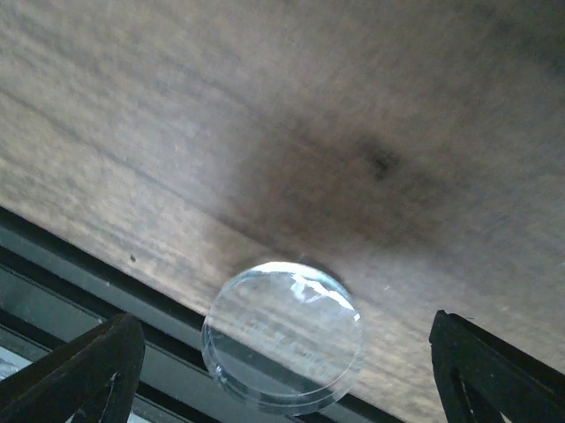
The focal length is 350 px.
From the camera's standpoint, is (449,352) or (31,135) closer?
(449,352)

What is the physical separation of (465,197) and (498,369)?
6.3cm

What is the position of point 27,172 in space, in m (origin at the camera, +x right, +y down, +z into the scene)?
(-0.096, -0.015, 0.130)

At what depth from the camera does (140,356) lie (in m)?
0.095

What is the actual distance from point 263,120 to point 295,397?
0.369 feet

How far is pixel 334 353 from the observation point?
137 millimetres

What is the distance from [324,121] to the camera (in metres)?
0.112

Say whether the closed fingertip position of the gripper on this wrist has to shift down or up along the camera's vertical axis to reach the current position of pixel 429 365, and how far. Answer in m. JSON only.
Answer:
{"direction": "down", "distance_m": 0.027}

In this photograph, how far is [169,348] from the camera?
0.479 feet

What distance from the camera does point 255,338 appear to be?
0.139 m

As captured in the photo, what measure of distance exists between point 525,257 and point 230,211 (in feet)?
0.344

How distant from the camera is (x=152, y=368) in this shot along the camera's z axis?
0.487 feet

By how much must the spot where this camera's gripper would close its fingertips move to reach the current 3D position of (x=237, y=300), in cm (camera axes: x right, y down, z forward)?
(-1.8, 0.1, 3.9)

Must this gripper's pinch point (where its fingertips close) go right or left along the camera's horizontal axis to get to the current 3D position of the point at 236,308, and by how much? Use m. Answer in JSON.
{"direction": "left", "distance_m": 0.019}

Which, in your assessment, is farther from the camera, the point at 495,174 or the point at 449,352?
the point at 495,174

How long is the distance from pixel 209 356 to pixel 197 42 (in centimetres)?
11.6

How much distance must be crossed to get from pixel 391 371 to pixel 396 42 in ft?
0.398

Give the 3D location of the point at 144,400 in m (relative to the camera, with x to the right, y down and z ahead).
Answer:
(-0.061, 0.085, 0.153)

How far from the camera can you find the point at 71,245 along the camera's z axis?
0.451 feet

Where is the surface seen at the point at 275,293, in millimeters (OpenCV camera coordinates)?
(-2, 31, 132)

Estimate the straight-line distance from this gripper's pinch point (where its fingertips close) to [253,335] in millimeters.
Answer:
48

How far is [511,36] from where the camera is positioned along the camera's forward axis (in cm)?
10.0

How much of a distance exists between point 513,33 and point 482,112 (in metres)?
0.023

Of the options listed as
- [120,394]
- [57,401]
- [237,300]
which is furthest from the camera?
[237,300]

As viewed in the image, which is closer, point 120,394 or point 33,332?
point 120,394

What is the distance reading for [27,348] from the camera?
152mm

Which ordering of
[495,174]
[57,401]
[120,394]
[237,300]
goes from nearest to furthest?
1. [57,401]
2. [120,394]
3. [495,174]
4. [237,300]
